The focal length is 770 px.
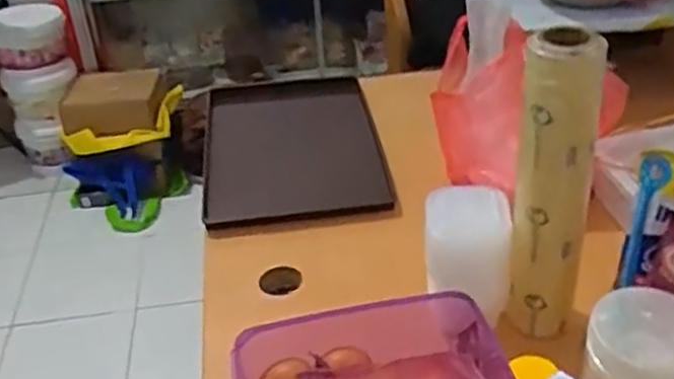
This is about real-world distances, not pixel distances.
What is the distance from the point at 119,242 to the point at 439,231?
170.1 centimetres

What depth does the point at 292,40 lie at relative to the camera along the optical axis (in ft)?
8.75

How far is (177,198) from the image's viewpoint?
2268 mm

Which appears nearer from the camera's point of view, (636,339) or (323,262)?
(636,339)

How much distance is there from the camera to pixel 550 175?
2.169ft

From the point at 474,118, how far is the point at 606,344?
1.276ft

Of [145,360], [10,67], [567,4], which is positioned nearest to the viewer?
[567,4]

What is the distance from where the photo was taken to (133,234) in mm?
2240

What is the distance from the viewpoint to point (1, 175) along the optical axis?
248.1 cm

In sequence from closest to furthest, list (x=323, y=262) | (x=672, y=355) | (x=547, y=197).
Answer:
1. (x=672, y=355)
2. (x=547, y=197)
3. (x=323, y=262)

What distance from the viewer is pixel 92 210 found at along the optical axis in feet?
7.48

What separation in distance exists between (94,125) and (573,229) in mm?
1700

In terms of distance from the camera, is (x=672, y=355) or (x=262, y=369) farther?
(x=262, y=369)

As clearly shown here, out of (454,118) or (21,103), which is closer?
(454,118)

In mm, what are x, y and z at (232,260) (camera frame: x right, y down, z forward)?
(-126, 86, 932)

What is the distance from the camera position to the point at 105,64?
260.5cm

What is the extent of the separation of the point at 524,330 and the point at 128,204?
1.71 metres

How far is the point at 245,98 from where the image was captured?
1.26 metres

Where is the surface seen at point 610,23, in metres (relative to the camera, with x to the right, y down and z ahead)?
(0.389, -0.236, 1.077)

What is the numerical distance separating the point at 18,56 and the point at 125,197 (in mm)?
493

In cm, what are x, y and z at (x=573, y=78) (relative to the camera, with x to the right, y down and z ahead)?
(19.1, -9.0, 61.4)

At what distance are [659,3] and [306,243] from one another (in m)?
0.62

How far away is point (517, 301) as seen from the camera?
2.484 ft
